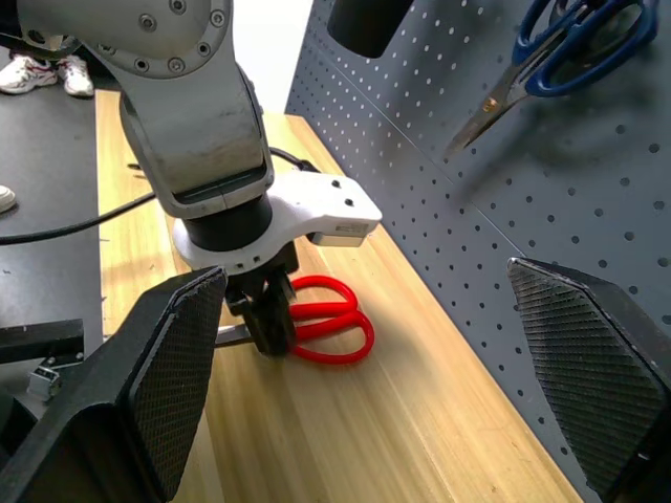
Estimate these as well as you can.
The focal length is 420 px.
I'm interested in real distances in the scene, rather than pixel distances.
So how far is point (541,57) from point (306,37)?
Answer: 473 millimeters
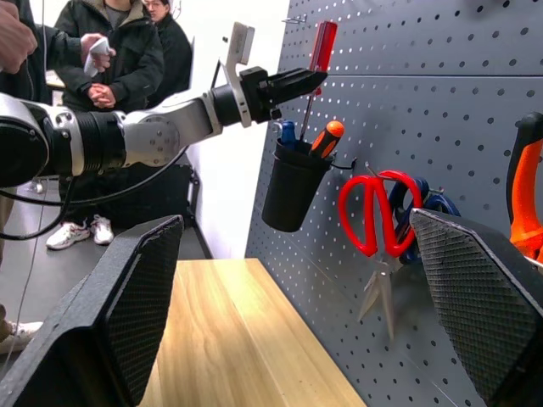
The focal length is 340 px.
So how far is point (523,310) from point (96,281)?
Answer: 81 millimeters
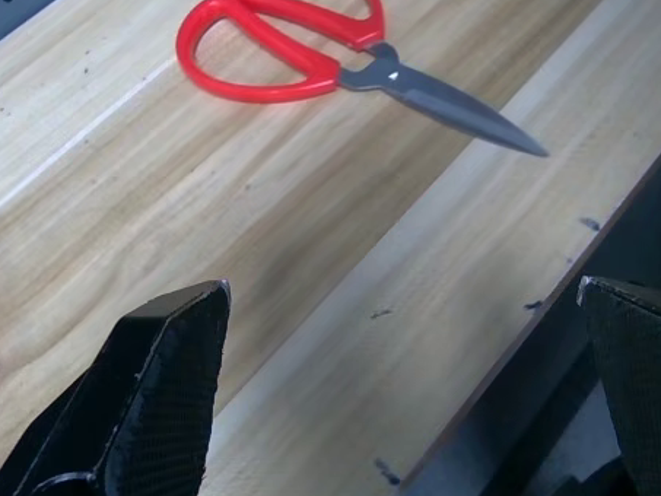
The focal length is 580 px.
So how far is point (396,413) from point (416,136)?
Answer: 103 millimeters
